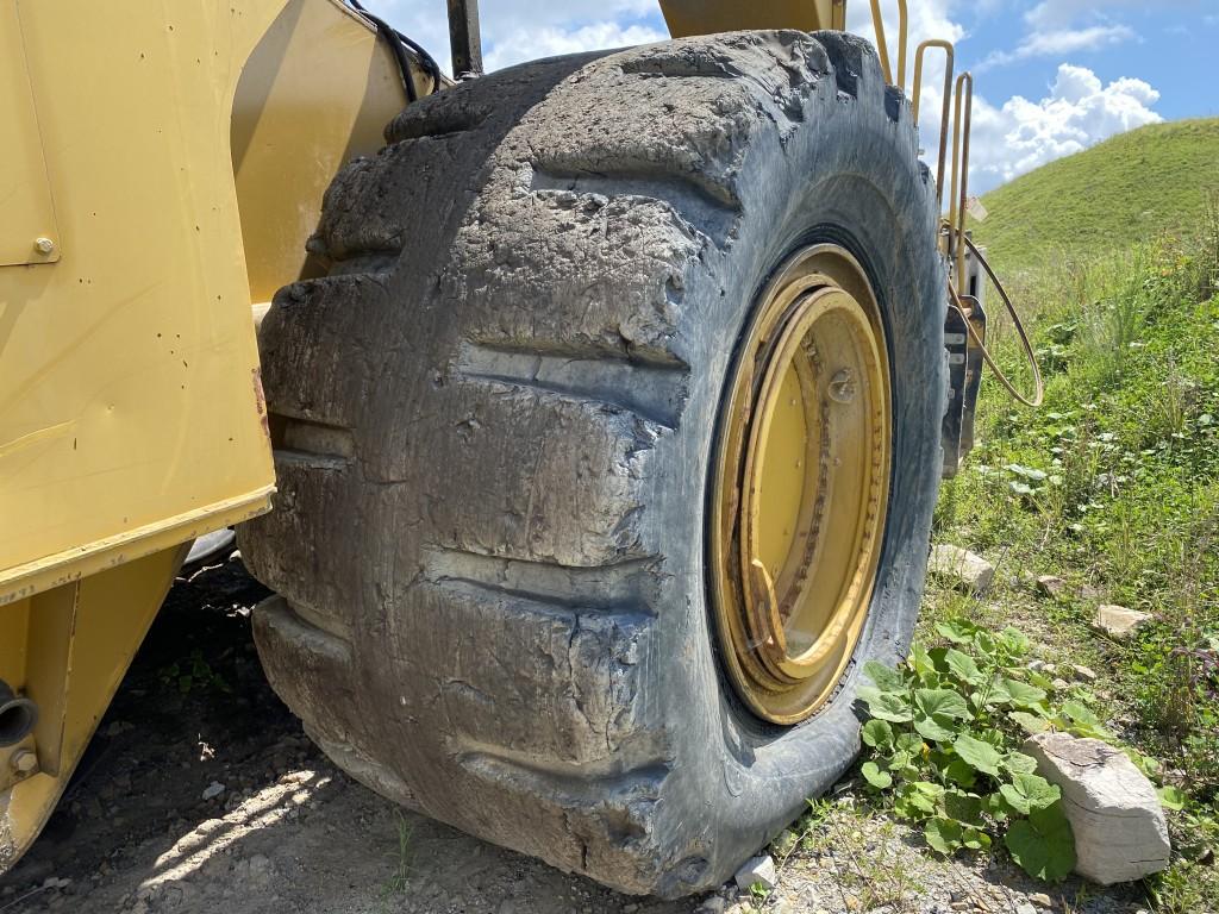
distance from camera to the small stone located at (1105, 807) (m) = 3.39
